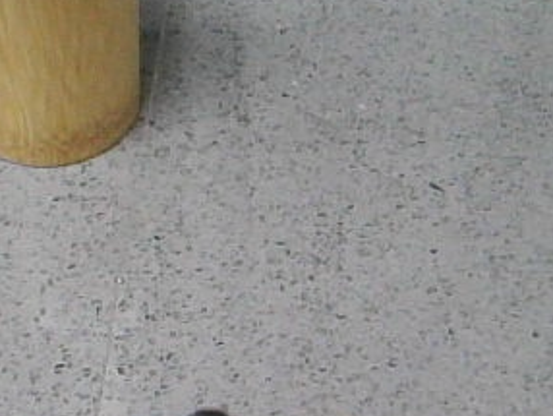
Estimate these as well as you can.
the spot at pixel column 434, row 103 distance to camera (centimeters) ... 43.1
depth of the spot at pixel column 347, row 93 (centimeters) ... 43.1
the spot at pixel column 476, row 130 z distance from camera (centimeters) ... 42.3
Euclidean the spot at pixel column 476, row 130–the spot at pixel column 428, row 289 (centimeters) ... 9.0
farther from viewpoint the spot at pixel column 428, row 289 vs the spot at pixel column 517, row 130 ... spot at pixel column 517, row 130
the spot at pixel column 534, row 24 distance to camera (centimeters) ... 47.2
